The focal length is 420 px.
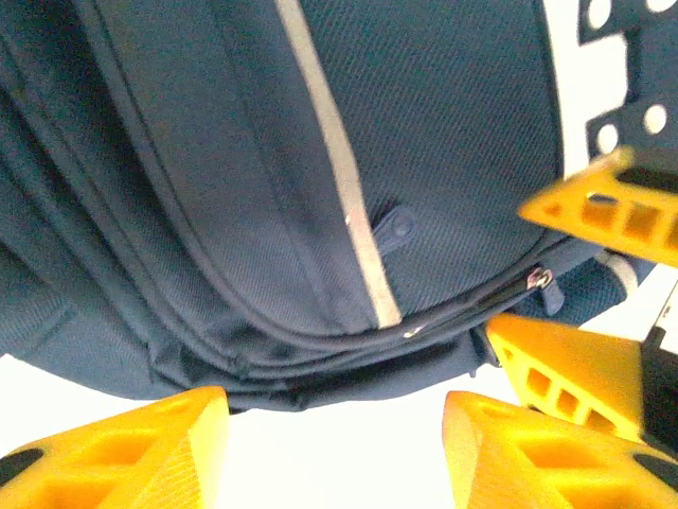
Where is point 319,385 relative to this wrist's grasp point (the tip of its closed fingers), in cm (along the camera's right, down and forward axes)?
(-0.6, 1.9, 8.0)

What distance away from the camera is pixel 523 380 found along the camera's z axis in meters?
0.16

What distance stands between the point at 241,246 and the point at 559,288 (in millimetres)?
205

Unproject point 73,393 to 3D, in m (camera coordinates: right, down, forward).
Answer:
(-0.105, 0.055, 0.168)

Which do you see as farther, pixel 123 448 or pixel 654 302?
pixel 654 302

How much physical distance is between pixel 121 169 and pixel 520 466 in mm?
115

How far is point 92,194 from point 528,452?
11.7 cm

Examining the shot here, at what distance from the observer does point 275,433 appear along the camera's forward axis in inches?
8.52

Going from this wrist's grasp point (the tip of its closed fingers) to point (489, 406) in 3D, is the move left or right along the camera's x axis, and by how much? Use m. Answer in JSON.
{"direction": "right", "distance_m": 0.030}

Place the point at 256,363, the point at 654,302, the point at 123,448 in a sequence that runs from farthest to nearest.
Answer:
the point at 654,302, the point at 256,363, the point at 123,448

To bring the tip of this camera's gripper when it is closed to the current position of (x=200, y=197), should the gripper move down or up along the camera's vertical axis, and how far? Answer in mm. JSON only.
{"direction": "up", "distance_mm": 52}

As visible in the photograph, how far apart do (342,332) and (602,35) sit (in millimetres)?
183

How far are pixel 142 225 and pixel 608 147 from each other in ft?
0.71

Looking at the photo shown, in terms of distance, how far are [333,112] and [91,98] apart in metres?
0.07

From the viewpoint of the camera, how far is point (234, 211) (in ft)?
0.42

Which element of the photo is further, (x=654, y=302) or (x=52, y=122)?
(x=654, y=302)

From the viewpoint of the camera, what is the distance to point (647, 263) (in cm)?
25.9

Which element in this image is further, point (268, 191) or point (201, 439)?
point (268, 191)

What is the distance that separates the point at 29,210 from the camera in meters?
0.11

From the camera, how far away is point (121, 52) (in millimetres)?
106

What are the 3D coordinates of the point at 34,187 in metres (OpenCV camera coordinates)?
(-0.076, -0.018, 0.106)

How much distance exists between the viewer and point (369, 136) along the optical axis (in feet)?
0.47

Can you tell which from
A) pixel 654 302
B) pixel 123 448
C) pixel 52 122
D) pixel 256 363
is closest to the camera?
pixel 123 448

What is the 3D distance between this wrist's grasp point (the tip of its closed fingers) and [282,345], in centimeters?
6.0

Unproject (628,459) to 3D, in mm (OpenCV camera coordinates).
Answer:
(45, 31, 63)

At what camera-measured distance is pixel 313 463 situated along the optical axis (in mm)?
231

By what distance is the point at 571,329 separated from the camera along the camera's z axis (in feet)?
0.58
